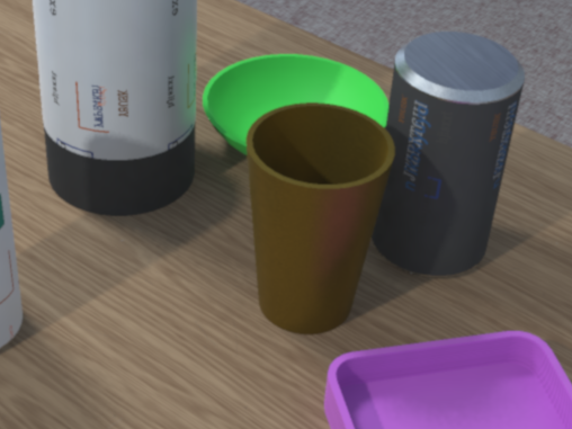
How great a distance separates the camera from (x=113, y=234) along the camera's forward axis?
625 mm

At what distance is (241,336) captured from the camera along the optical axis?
1.867 feet

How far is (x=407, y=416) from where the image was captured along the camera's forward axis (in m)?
0.530

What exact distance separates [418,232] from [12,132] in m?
0.271

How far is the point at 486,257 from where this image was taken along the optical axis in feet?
2.066

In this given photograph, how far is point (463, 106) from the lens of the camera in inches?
21.17

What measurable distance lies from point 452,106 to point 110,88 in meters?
0.179

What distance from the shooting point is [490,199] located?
1.926ft

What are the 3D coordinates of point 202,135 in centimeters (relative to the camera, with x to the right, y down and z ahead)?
(-5.3, -5.0, 70.6)

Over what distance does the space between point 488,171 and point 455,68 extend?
5.7 cm

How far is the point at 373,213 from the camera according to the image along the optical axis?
20.89 inches

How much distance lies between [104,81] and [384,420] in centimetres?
22.6

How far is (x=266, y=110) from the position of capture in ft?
2.379

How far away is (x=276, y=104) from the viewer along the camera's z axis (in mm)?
730

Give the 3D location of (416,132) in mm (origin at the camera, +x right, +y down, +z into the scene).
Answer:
(65, -41, 557)

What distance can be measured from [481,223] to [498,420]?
11.3cm

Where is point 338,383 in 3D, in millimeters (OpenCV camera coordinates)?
(25, 81, 537)
